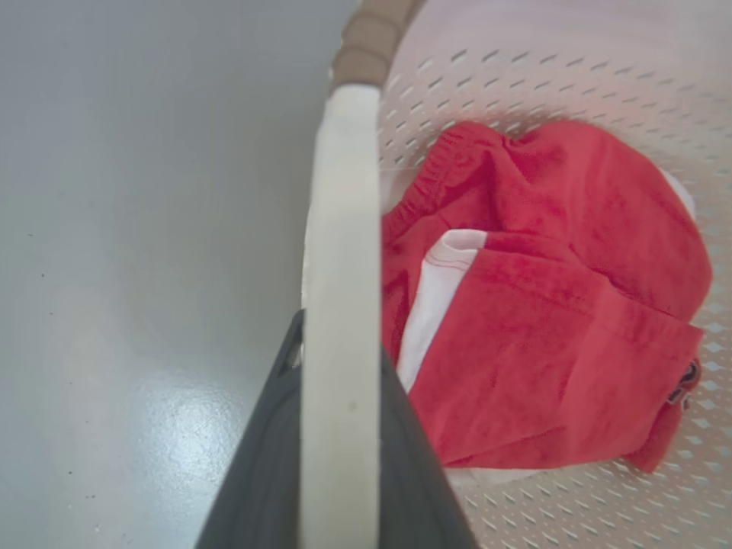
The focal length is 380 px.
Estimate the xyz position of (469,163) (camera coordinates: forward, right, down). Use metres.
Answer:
(0.155, 0.043, -0.046)

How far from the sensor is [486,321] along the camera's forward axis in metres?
0.152

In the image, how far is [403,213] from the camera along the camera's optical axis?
0.163 meters

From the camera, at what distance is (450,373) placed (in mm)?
153

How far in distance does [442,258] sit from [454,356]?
0.040 m

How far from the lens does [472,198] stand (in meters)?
0.158

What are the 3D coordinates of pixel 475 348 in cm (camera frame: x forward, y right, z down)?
(15.3, 4.4, 3.0)

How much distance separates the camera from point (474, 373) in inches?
6.04

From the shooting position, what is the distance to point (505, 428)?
157mm

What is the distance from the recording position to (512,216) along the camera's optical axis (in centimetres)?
15.2

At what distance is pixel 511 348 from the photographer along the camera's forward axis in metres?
0.153

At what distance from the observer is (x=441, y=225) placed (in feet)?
0.513

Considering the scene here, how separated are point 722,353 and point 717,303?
0.027 metres

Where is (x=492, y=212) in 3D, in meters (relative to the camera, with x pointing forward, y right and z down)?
(0.156, 0.052, -0.026)
